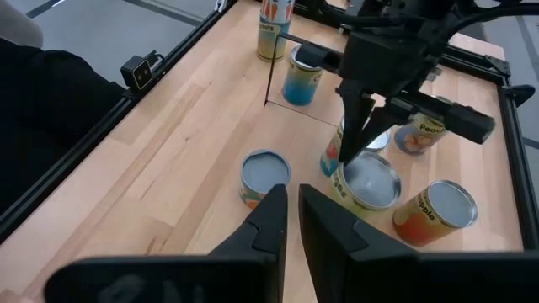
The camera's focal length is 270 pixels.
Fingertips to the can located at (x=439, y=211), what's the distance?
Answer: About 32.9 cm from the can located at (x=439, y=211).
